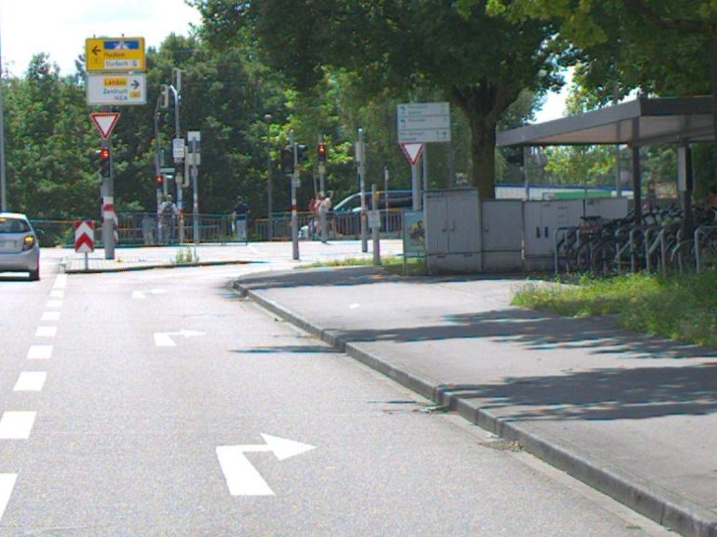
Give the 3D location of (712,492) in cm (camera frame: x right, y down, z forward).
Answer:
(182, 114, 1656)

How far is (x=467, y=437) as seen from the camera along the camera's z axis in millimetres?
22470

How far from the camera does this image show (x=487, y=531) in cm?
1588

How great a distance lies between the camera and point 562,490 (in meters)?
18.2

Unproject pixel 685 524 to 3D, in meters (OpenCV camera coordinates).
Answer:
(1.60, 1.25, 15.86)

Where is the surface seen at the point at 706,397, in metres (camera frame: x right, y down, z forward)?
(2.56, 0.95, 23.77)

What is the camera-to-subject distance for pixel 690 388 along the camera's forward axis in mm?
25161

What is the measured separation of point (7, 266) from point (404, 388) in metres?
43.6

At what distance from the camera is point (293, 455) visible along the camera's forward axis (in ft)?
68.5

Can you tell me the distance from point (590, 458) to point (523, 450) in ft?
5.54

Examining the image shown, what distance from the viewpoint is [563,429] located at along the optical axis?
2151cm

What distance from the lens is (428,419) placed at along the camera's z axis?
24.3m

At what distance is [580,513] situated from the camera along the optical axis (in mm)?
16766

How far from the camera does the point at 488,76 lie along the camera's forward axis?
63879 mm

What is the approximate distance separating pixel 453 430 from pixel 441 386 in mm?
5133
